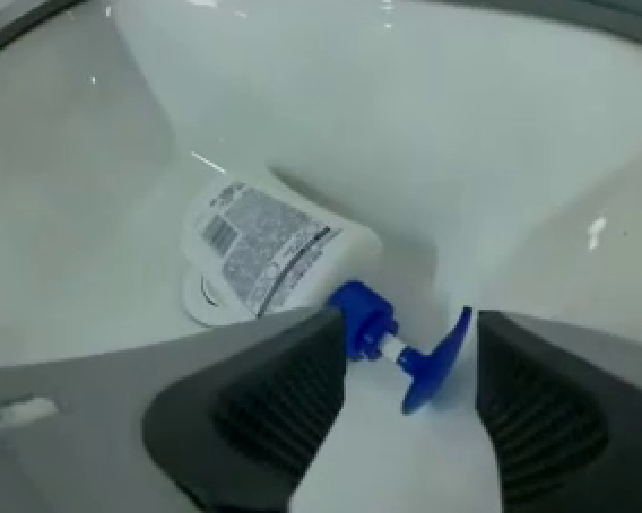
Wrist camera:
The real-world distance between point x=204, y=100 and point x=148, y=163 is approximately 0.083 meters.
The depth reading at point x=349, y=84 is 0.151 meters.
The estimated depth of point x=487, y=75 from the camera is 0.109 meters.
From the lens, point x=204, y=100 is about 0.230 meters away.
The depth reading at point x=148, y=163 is 0.277 meters.
